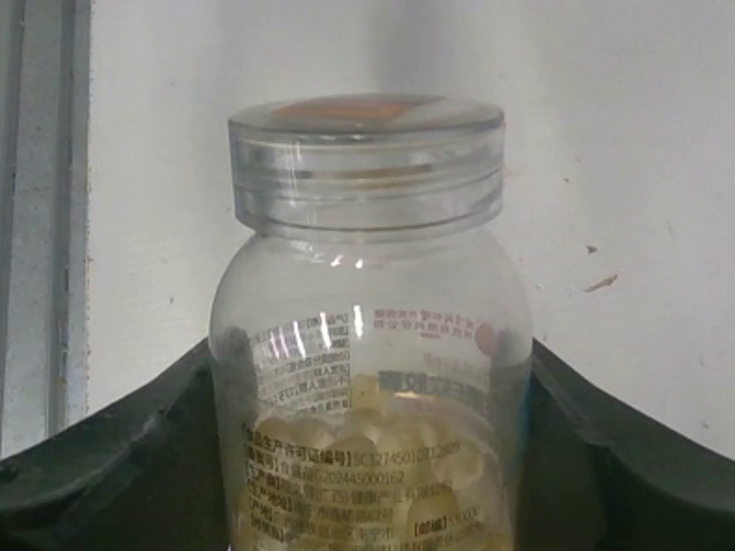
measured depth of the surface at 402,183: 8.9 cm
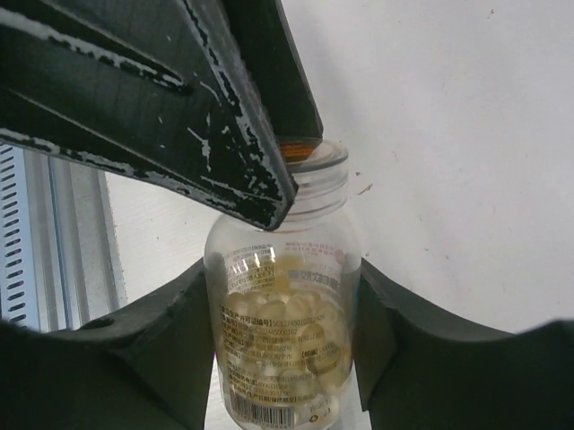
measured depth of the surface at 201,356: 10.7 cm
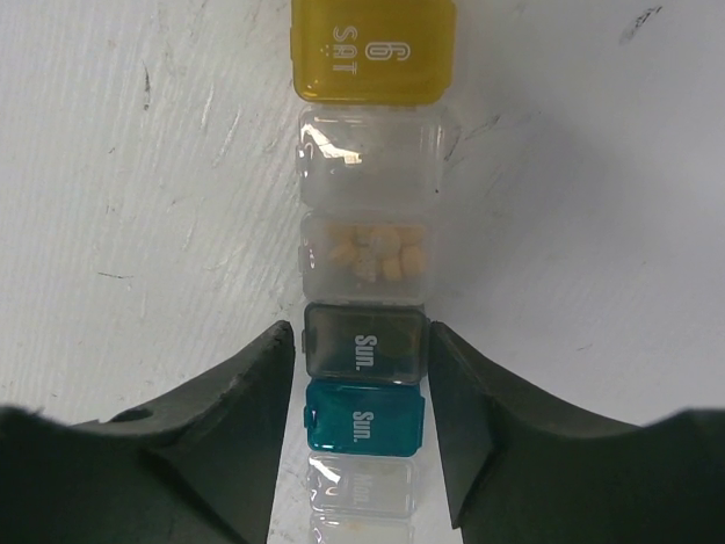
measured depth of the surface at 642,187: 14.2 cm
